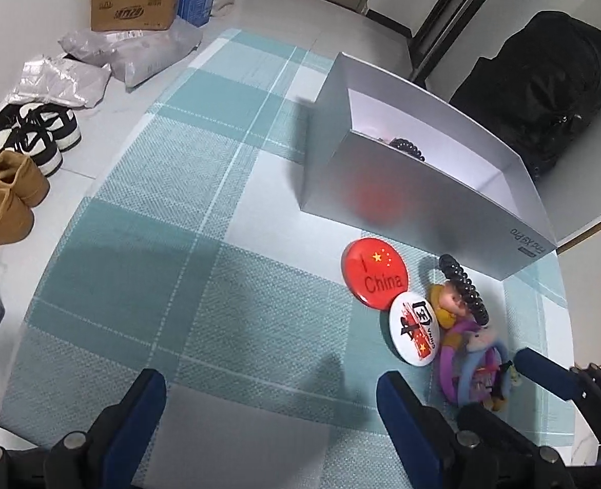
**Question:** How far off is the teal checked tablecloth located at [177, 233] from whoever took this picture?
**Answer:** About 145 millimetres.

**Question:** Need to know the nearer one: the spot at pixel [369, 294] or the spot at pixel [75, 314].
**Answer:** The spot at pixel [75, 314].

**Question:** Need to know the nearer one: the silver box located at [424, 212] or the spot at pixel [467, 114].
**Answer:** The silver box located at [424, 212].

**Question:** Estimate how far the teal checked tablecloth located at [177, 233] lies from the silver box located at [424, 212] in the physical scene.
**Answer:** About 132 millimetres.

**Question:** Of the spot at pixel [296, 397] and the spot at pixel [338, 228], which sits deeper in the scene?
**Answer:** The spot at pixel [338, 228].

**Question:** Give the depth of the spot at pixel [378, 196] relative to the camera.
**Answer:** About 162 millimetres.

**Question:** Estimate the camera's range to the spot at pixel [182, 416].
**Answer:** About 106 millimetres.

